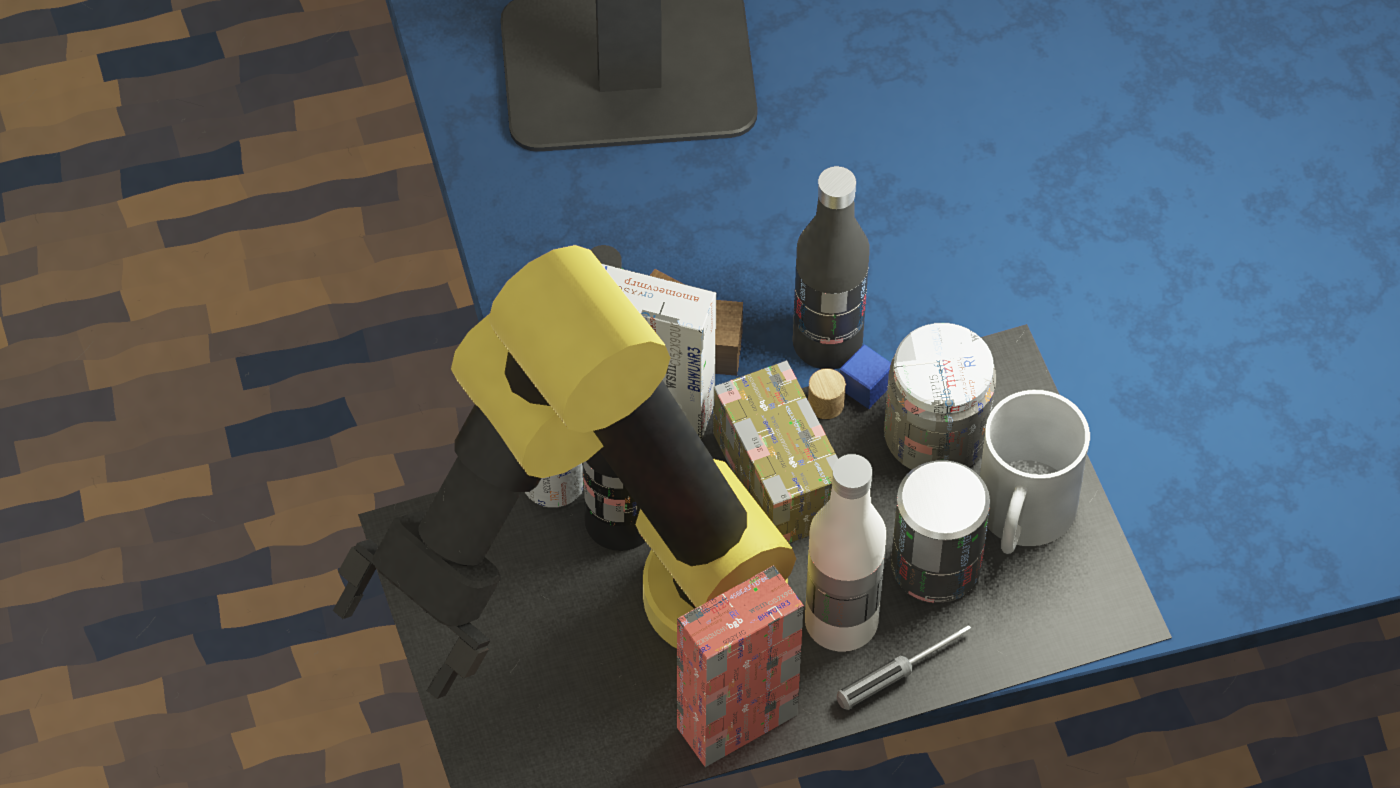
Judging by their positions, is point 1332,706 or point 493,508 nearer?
point 493,508

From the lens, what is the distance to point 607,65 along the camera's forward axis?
3365mm

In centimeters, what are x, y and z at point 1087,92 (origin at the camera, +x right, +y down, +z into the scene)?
(34.5, -26.8, 341.1)

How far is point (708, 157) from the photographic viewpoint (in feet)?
11.058

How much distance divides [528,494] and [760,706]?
29.3cm

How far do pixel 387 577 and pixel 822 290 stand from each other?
513mm

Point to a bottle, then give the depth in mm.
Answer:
(831, 276), 3134 mm

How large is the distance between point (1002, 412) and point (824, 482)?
0.156m

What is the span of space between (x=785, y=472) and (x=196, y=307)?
1234 mm

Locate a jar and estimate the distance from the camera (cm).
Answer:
[939,396], 310.4 cm

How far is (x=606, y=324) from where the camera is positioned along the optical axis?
264.1 cm

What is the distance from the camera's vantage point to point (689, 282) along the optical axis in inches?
129.87

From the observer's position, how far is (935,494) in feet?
10.022

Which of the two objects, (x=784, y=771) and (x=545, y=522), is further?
(x=784, y=771)

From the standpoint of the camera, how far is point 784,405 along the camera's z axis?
10.312 ft

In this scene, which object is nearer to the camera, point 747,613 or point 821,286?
point 747,613

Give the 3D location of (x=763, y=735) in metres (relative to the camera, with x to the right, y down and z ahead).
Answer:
(0.051, 0.273, 3.061)

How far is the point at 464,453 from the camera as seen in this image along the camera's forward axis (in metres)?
2.774

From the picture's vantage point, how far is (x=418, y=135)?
168.95 inches
